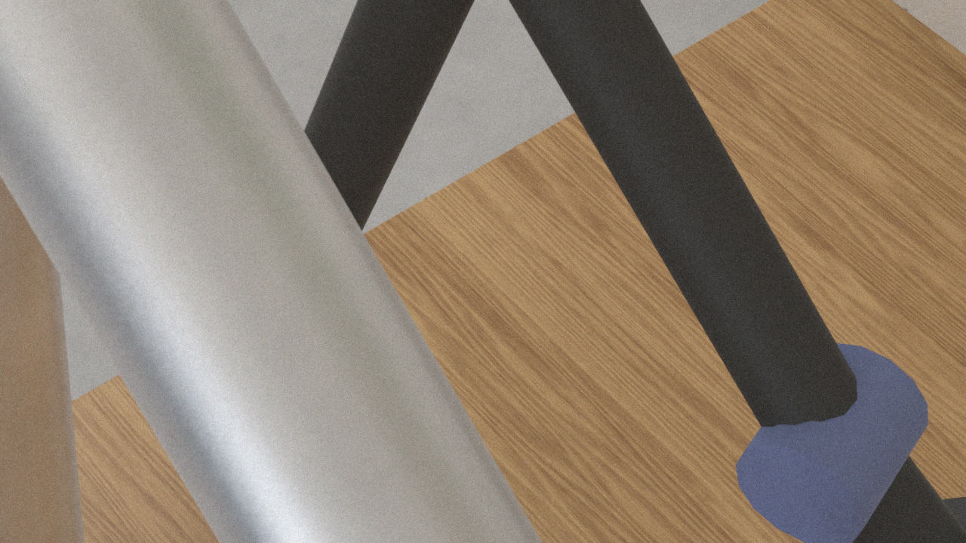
> what is distance of the spot at pixel (29,13) to the camera
Report lengths in cm.
43.1 cm.
> Work out how far the spot at pixel (13,467) is from the spot at pixel (900,298). Report lengths in cm.
70.5 cm.
> Work out how far the spot at pixel (154,182) is from the camera's viewpoint. Report lengths in cm.
43.5 cm.
> Next, the distance between the spot at pixel (154,182) and the spot at pixel (896,357). Report lengths in cm.
87.3 cm.
> Could you work out the distance between the spot at pixel (29,13) and the spot at pixel (689,208), in cm?
36.9 cm.
> Measure how much further back the spot at pixel (900,298) is relative to the spot at pixel (689,208). Report lengths in cm.
51.9 cm.
> Is it the spot at pixel (13,467) or the spot at pixel (693,80) that's closer to the camera?
The spot at pixel (13,467).
